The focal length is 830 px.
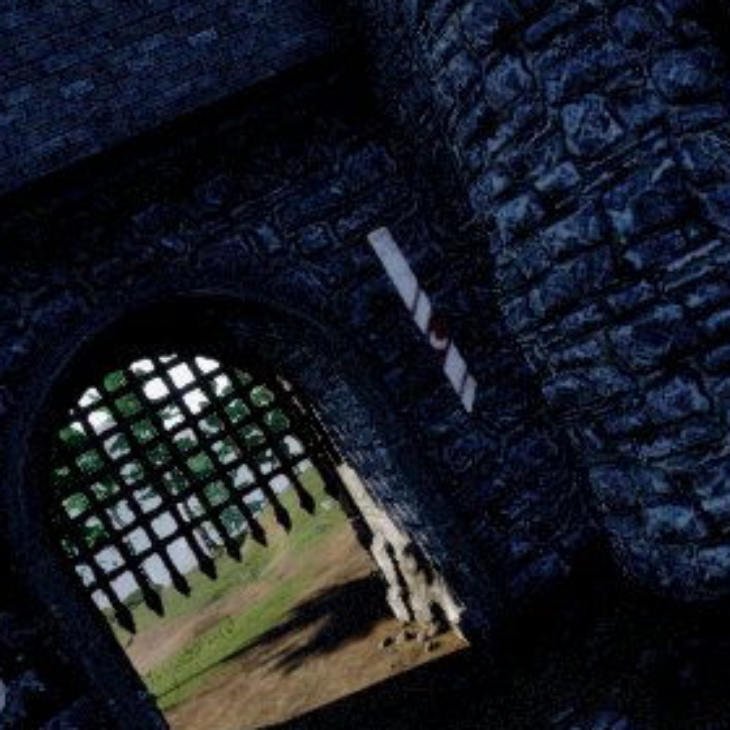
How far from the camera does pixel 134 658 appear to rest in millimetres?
33839

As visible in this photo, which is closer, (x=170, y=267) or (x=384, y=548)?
(x=170, y=267)

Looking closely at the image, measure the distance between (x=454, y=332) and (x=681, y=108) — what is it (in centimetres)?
460

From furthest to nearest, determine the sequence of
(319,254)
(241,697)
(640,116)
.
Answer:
(241,697), (319,254), (640,116)

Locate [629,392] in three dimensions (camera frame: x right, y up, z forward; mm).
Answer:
(3101, -316, 9879)

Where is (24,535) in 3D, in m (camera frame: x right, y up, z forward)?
(-4.13, -2.06, 10.01)

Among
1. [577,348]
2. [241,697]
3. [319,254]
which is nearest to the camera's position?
[577,348]

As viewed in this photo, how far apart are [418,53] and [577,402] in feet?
17.0

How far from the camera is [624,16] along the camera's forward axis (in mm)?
9364

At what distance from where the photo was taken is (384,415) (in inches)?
465

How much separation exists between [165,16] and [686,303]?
7720mm

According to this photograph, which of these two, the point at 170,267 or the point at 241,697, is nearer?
the point at 170,267

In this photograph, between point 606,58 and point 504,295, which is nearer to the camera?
point 606,58

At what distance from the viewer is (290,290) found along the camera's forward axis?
1184cm

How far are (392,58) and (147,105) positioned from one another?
3.54 metres

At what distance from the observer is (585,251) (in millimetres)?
9606

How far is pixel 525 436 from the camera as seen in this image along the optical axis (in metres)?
12.8

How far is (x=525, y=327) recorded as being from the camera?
434 inches

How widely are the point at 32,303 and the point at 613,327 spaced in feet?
23.7

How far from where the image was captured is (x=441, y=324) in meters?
11.5

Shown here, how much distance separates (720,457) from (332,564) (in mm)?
15486

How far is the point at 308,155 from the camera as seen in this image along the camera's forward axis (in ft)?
39.5

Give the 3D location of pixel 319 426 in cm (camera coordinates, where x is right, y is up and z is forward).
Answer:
(-81, -107, 1470)
